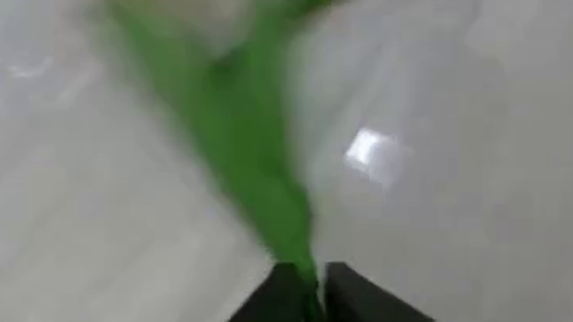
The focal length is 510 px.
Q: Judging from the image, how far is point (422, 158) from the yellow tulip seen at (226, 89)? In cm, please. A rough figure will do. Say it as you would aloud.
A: five centimetres
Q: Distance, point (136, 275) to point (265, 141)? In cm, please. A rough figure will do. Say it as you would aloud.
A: five centimetres
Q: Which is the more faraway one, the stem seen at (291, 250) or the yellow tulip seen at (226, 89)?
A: the yellow tulip
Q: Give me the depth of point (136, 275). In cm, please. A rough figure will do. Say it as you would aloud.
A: eleven centimetres
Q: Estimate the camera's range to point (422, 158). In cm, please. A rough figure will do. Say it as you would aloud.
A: thirteen centimetres
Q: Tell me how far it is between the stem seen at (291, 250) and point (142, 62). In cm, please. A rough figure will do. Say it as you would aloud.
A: seven centimetres
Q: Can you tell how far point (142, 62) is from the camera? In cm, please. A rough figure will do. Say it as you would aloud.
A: fourteen centimetres
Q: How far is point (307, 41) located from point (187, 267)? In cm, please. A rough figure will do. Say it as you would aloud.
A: seven centimetres
